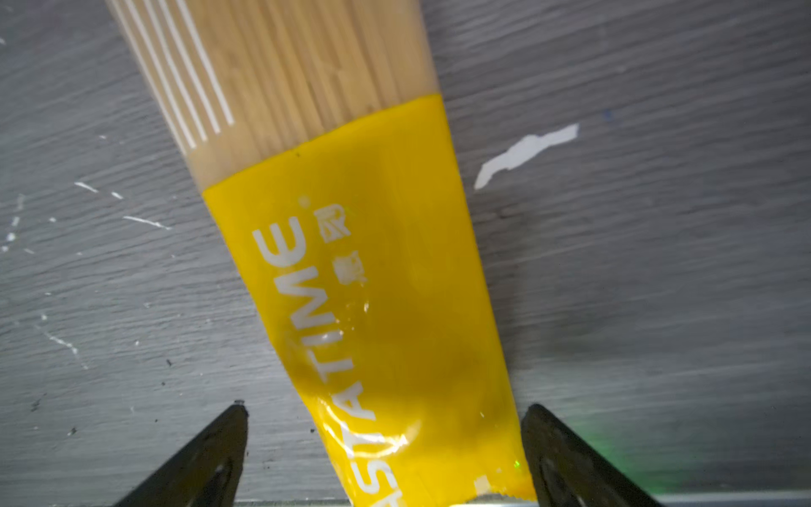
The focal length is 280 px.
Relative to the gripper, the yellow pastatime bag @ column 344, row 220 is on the left.
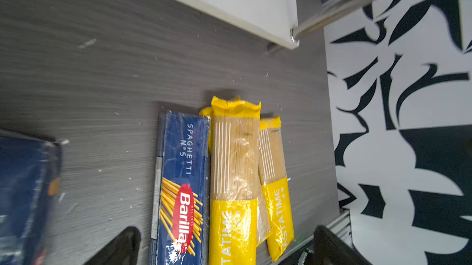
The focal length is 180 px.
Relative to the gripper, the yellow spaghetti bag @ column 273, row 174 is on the right.
